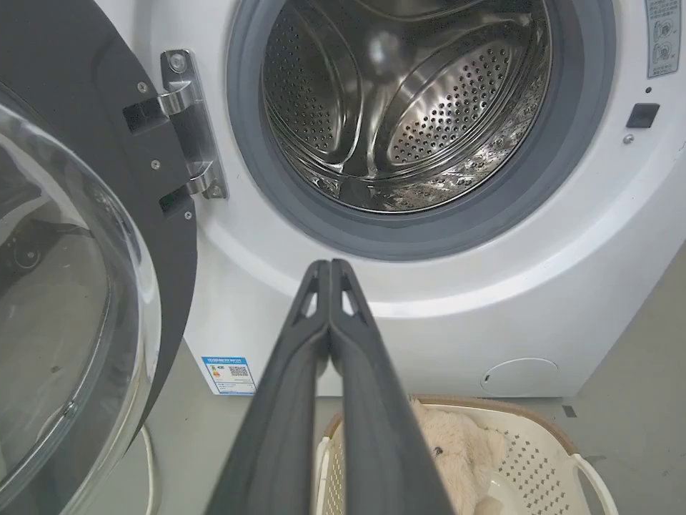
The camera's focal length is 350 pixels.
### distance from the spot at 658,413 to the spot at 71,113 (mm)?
870 mm

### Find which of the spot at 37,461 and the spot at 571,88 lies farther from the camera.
the spot at 571,88

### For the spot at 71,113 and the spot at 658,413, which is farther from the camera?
the spot at 658,413

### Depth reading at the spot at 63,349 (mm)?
264 mm

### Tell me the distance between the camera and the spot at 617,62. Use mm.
281 mm

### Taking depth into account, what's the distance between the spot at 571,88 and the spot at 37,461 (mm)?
531 mm

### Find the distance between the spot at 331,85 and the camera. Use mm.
641 mm

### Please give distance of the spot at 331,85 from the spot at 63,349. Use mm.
578 mm

